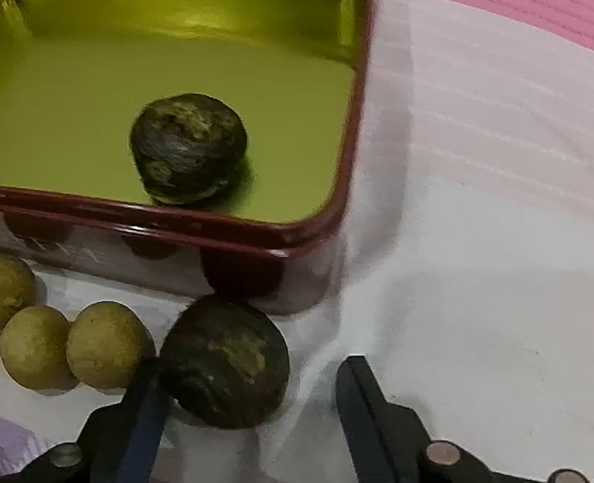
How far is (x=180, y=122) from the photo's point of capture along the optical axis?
0.443ft

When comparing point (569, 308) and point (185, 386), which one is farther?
point (569, 308)

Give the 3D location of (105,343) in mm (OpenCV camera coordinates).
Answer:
(-50, 27, 110)

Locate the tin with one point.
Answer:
(350, 64)

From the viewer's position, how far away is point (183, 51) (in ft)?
0.617

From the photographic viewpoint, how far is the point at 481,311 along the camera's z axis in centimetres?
13.7

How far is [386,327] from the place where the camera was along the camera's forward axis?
135 mm

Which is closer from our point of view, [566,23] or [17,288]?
[17,288]

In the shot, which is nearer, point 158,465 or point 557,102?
point 158,465

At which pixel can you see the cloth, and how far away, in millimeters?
(547, 211), 155 millimeters

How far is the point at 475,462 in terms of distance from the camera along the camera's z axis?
74 mm

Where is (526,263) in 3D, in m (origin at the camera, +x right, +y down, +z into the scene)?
(0.082, 0.007, 0.146)

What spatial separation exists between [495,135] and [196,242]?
134 mm

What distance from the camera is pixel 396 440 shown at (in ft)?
0.272

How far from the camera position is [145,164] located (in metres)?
0.137

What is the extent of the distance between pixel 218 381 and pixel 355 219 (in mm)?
72

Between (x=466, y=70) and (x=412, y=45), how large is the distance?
2.7cm

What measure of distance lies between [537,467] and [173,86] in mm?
196

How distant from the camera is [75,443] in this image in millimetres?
75
